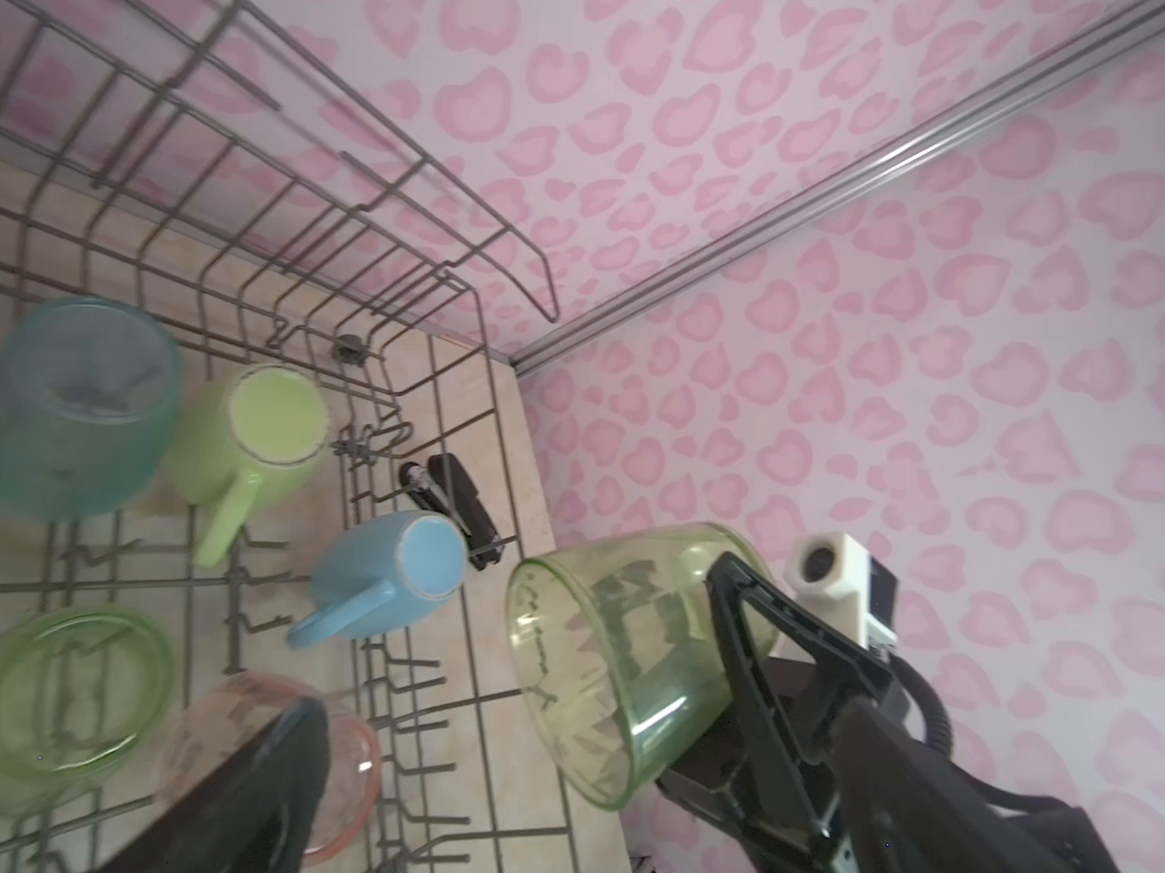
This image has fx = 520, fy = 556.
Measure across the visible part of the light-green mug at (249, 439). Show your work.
Physical size ≈ 10.5 cm
Edge pixels: (188, 500), (312, 379)
Apparent size = √((312 - 188)² + (500 - 379)²) = 173 px
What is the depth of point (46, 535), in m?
0.303
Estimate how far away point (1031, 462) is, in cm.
59.4
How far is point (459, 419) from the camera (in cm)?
69.7
